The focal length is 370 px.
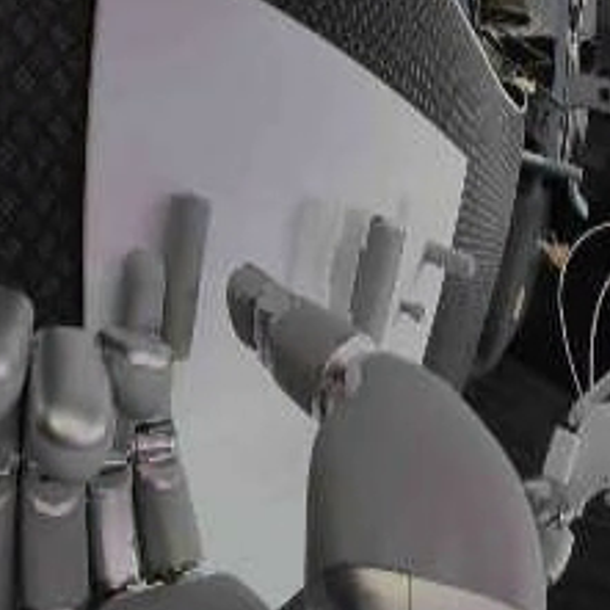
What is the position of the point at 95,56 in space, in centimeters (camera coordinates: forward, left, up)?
(9.5, 6.2, 6.6)

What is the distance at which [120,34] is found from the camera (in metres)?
0.100

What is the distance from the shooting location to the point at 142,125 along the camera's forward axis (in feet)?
0.377

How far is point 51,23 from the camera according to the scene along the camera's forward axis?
0.273ft

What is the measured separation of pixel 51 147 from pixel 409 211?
0.255 m

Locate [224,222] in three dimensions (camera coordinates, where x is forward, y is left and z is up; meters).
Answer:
(0.155, 0.033, 0.029)

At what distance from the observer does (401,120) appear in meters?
0.253

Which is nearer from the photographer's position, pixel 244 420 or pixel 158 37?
pixel 158 37

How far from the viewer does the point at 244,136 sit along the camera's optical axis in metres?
0.152

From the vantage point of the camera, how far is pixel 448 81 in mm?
317

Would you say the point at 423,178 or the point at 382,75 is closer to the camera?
the point at 382,75

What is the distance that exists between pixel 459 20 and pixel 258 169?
0.957 ft

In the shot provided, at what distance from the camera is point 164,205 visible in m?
0.130

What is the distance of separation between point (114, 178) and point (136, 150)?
0.011 m

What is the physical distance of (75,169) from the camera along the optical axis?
0.101 m

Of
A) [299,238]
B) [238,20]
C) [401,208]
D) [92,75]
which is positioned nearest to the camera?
[92,75]

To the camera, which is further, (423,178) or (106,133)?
(423,178)

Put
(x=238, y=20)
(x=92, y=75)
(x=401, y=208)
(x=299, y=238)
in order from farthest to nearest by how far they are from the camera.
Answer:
(x=401, y=208)
(x=299, y=238)
(x=238, y=20)
(x=92, y=75)

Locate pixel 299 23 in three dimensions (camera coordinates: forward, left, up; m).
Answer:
(0.161, -0.003, 0.107)

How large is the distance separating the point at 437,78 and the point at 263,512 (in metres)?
0.310

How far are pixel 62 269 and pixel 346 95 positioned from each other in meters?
0.164

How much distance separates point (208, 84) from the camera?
0.434 ft

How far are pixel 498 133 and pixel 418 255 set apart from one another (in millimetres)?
300
